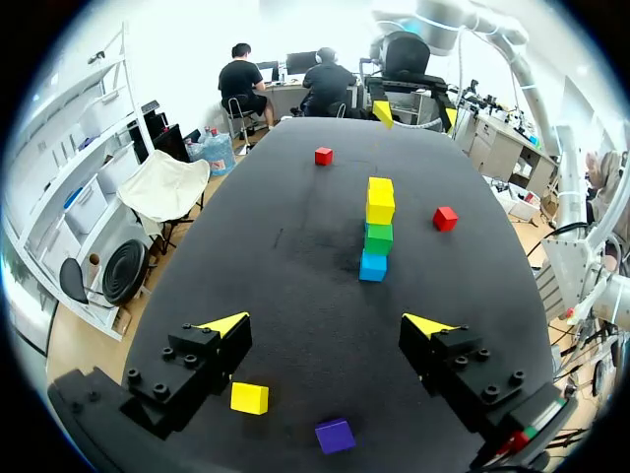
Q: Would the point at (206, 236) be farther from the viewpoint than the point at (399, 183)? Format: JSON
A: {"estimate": false}
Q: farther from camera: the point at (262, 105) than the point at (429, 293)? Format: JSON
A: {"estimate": true}
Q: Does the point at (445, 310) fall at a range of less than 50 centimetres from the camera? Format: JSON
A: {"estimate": true}
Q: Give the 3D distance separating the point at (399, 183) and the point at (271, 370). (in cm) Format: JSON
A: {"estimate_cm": 40.7}
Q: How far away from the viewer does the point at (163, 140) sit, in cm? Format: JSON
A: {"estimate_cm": 108.6}
